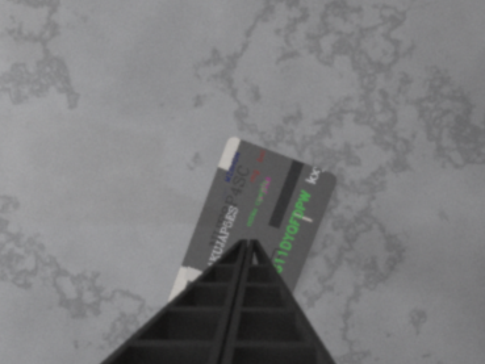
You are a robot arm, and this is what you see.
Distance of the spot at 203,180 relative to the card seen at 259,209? 2.9 cm.
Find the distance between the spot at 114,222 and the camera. 17.5 cm.
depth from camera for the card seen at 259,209 16.8 cm.
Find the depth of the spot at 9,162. 17.3 cm.
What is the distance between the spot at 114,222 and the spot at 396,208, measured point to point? 13.2 cm.
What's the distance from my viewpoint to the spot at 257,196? 16.7 cm.
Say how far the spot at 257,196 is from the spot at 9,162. 11.5 cm.
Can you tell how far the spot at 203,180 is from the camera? 16.8 cm.
